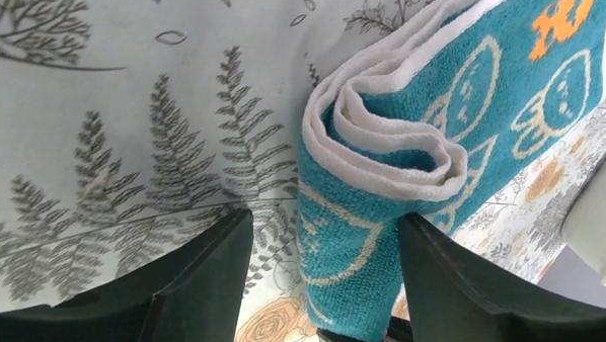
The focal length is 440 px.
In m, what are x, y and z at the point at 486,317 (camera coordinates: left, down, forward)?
(-0.028, 0.022, 0.065)

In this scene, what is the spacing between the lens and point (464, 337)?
0.250 ft

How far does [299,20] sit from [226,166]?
4.8 cm

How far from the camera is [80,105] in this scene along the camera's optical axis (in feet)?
0.32

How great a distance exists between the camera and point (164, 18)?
9.9cm

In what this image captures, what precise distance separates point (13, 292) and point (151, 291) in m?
0.06

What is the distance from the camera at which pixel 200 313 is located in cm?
9.5

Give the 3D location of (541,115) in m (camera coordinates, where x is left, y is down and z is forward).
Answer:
(-0.128, -0.030, 0.224)

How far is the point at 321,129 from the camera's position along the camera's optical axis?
0.13m

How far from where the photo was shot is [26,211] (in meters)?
0.10

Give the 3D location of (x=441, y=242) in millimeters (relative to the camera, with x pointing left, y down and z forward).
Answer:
(-35, 18, 108)

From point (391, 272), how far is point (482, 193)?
0.311ft

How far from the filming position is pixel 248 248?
149 millimetres

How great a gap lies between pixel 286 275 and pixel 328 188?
7.0 cm

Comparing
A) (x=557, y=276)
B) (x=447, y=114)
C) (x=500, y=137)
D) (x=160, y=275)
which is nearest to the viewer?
(x=160, y=275)

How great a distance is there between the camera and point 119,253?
0.419 feet

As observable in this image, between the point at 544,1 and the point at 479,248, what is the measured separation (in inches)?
9.56

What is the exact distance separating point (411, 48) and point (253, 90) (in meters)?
0.06

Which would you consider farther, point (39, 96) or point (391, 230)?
point (391, 230)

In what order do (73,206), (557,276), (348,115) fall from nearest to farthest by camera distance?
(73,206) < (348,115) < (557,276)

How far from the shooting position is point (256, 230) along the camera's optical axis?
161 millimetres

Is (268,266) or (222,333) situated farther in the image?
(268,266)

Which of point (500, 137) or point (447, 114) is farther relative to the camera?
point (500, 137)
